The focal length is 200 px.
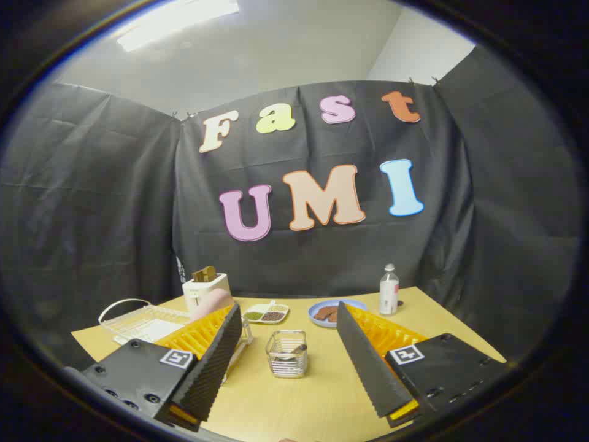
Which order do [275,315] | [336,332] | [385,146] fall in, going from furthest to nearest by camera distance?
[385,146] > [275,315] > [336,332]

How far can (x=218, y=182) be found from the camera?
1047 mm

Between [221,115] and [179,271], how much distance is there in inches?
46.05

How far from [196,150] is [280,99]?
63.2cm

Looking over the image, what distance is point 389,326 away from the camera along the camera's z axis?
9.2 centimetres

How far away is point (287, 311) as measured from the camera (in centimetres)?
63.4

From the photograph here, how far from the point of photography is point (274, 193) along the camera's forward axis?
0.957 m

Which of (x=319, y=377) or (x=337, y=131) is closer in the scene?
(x=319, y=377)

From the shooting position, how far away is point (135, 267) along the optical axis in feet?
2.498

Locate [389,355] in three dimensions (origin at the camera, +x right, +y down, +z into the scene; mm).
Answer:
(41, 65, 60)

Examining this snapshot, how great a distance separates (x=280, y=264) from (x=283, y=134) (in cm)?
76.5

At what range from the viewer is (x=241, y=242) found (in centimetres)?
98.6

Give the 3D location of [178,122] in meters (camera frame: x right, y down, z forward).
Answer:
(-0.832, -0.834, 1.114)

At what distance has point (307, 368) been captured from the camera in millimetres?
322

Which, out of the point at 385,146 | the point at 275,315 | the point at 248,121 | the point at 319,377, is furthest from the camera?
the point at 248,121

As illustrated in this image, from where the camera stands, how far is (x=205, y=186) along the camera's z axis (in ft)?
3.458

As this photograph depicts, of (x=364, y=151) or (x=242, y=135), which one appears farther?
(x=242, y=135)

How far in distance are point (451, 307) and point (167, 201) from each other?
66.50 inches

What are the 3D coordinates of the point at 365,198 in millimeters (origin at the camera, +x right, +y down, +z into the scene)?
(312, -115, 846)

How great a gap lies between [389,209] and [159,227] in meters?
1.196

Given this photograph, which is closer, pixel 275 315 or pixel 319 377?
pixel 319 377

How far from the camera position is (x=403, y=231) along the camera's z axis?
78.4 cm

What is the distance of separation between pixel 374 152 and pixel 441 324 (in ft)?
2.765
